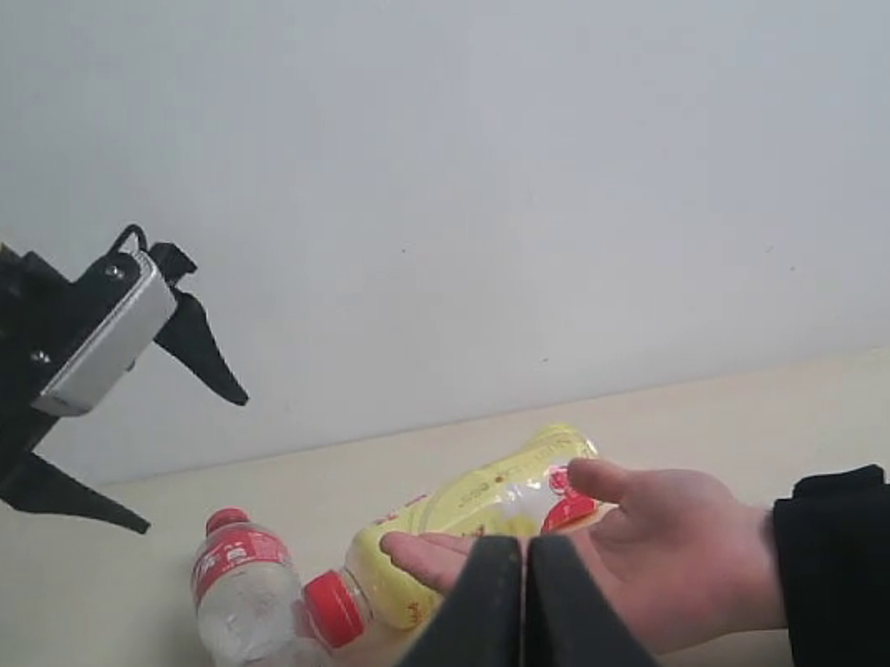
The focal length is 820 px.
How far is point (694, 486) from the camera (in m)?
0.34
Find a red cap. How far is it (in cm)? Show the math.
Location: (331, 606)
Endpoints: (316, 577), (349, 640)
Size in the image = √((349 - 316)² + (640 - 577)²) = 71 px
Physical size ≈ 4.0 cm
Depth = focal length · physical size / size in the image = 820 · 4.0 / 71 = 46.2 cm
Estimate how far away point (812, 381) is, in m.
0.63
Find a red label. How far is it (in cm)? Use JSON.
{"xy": [243, 544], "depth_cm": 50.4}
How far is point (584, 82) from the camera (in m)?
0.59
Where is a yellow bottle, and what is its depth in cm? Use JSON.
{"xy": [519, 498], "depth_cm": 50.1}
